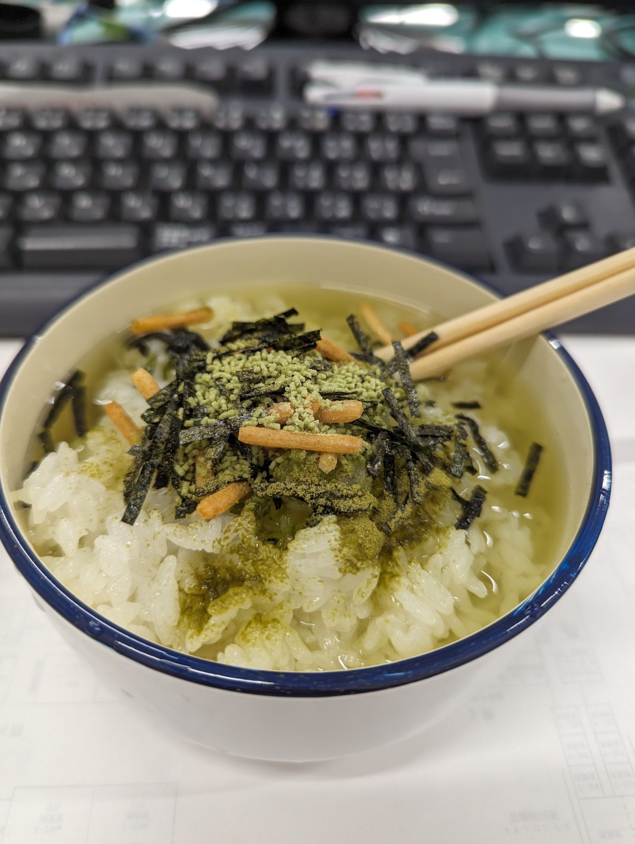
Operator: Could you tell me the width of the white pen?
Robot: 1.3 cm
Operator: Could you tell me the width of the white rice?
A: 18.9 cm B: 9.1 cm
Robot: B
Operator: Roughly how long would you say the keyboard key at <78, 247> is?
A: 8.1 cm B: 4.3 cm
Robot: B
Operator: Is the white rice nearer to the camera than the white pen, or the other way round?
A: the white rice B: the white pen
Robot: A
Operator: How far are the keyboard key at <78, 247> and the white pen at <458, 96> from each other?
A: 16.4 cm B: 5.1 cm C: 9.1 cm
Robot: A
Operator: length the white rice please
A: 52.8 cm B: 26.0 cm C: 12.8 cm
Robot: C
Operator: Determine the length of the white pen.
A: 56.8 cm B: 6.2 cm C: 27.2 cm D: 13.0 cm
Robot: D
